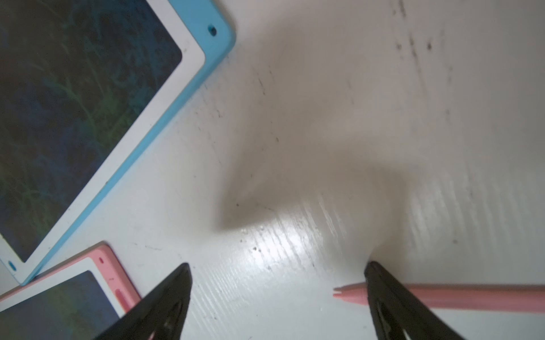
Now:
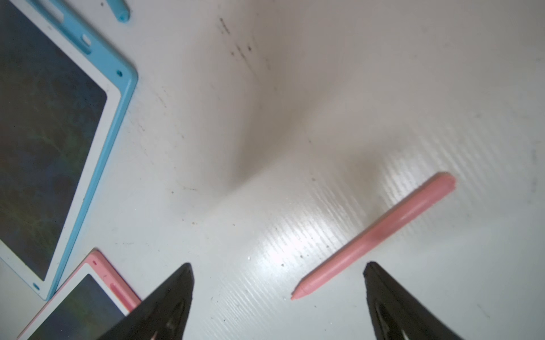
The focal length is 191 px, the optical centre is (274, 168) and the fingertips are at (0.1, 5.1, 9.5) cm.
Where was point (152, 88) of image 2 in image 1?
[251, 64]
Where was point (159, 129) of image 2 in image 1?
[244, 121]
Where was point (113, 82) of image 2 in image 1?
[197, 41]
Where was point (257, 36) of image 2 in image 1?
[447, 32]
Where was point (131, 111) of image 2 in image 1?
[208, 86]
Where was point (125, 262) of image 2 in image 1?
[142, 268]
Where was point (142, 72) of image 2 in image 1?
[243, 37]
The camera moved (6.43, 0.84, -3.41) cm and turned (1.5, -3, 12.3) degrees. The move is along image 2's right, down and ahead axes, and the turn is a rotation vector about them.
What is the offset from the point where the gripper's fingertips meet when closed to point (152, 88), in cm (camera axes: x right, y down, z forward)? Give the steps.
Same point in image 1: (251, 64)
Lens distortion: small
Corrected for the turn = (251, 64) rotated by (-1.5, 3, -12.3) degrees = (241, 77)
Disparity in x = 241 - 152 = 89 px
Pixels from centre = 241 - 274 = -33 px
Depth = (focal length × move right - pixels from centre × move ahead) / disparity = (191 × 6.43 - (-33) × (-3.41)) / 89 = (1228.13 - 112.53) / 89 = 1115.6 / 89 = 12.5 cm
Right of the camera ≈ -8.0 cm
Down from the camera ≈ -4.9 cm
Offset = (right, down, depth) - fingertips = (-8.0, -4.9, 12.5) - (0.1, 5.1, 9.5) = (-8.1, -10.0, 3.0) cm
Between the fingers? no
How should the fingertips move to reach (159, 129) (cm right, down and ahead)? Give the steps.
Same point in image 1: (244, 121)
Lens distortion: small
Corrected for the turn = (244, 121) rotated by (-1.5, 3, -12.3) degrees = (246, 133)
Disparity in x = 246 - 159 = 87 px
Pixels from centre = 246 - 274 = -28 px
Depth = (focal length × move right - pixels from centre × move ahead) / disparity = (191 × 6.43 - (-28) × (-3.41)) / 87 = (1228.13 - 95.48) / 87 = 1132.65 / 87 = 13.0 cm
Right of the camera ≈ -7.8 cm
Down from the camera ≈ -2.4 cm
Offset = (right, down, depth) - fingertips = (-7.8, -2.4, 13.0) - (0.1, 5.1, 9.5) = (-7.9, -7.5, 3.5) cm
Between the fingers? no
